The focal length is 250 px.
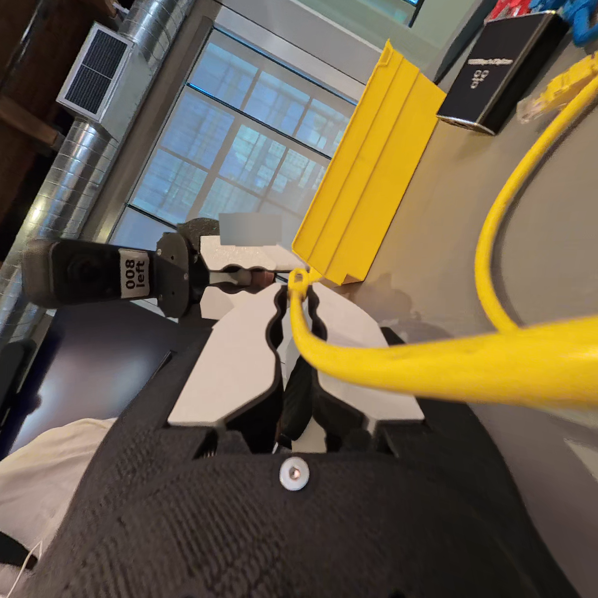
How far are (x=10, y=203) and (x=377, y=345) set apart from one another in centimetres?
361.4

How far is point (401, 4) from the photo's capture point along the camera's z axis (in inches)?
119.59

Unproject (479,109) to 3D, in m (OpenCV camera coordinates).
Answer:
(0.125, -0.131, 0.173)

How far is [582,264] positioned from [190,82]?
3965mm

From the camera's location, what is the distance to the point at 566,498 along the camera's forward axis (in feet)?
0.225

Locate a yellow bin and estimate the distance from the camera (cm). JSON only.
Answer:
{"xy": [372, 181], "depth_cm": 31.0}

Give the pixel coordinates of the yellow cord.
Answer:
[453,365]

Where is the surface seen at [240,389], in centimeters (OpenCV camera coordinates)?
(-1.7, 2.6, 7.2)

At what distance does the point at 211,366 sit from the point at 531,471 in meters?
0.105

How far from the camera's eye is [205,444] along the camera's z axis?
0.197 ft

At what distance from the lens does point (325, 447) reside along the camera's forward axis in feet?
0.722

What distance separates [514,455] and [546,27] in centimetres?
23.0

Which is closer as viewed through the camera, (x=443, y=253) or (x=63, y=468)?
(x=443, y=253)

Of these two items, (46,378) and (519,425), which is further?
(46,378)

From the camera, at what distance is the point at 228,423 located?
64 millimetres

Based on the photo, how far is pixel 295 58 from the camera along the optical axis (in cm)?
288.5

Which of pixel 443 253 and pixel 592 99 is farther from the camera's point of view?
pixel 443 253

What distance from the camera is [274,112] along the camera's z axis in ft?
9.756

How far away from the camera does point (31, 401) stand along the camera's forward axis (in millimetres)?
1364
